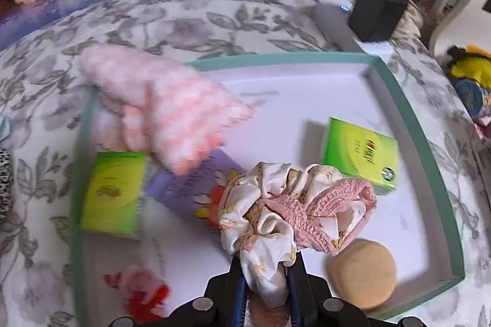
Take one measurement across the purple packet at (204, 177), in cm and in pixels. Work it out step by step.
Actual size: about 5.8 cm
Opposite edges: (180, 217), (221, 150)
Size in the image = sqrt((221 - 180)^2 + (217 - 150)^2) = 79 px
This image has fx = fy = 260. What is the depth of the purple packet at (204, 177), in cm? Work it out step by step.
Depth = focal length * actual size / size in the image = 260 * 5.8 / 79 = 19.1 cm
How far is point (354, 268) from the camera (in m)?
0.169
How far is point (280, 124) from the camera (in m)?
0.224
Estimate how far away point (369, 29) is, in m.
0.226
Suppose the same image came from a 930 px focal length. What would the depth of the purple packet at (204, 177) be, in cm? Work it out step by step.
Depth = focal length * actual size / size in the image = 930 * 5.8 / 79 = 68.3 cm
